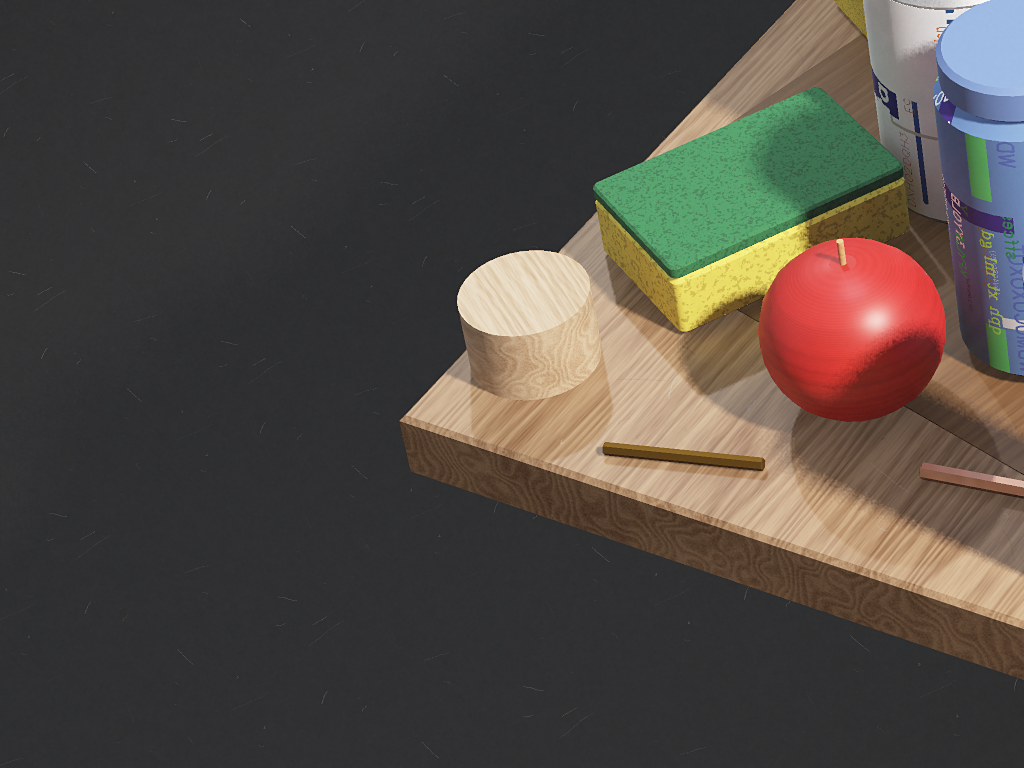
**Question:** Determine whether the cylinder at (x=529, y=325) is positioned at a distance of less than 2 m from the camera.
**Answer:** Yes.

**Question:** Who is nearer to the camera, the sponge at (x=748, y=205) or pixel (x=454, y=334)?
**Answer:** The sponge at (x=748, y=205).

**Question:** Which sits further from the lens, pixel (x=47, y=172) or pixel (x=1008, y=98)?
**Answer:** Pixel (x=47, y=172).

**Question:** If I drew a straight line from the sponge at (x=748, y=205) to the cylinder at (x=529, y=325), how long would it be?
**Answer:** 0.10 m.

